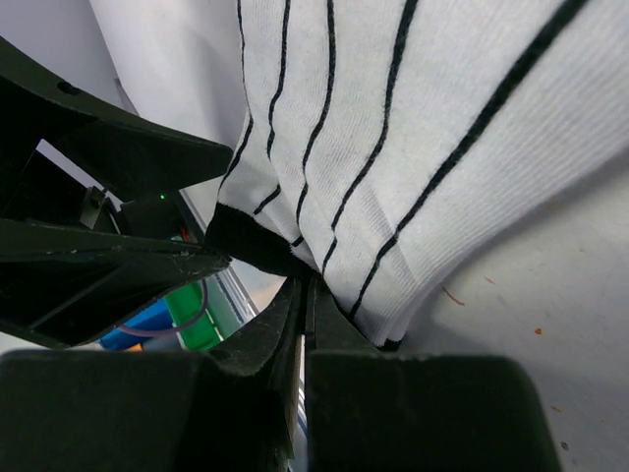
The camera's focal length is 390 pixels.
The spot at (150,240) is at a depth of 15 cm.
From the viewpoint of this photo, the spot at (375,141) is 8 cm away.
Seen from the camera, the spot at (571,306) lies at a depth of 6 cm.
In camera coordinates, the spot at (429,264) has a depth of 8 cm.
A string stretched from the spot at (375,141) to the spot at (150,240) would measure 11 cm.
